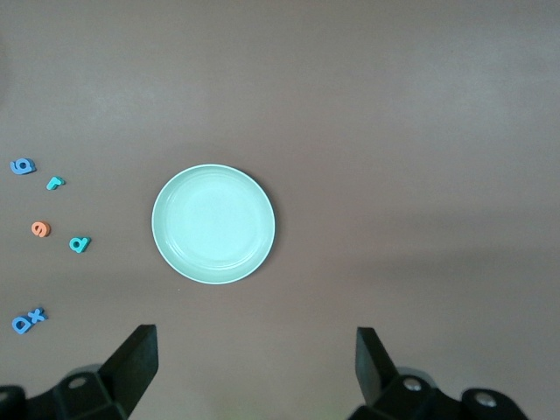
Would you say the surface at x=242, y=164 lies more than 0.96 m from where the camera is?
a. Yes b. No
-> b
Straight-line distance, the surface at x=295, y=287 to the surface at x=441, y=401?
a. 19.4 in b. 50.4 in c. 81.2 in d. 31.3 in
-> a
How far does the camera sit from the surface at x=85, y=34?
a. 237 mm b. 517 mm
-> b
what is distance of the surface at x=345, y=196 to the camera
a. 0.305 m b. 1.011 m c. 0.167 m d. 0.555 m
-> d
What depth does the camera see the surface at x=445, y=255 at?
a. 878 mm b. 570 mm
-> b
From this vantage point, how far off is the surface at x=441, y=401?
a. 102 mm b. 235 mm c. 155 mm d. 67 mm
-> a
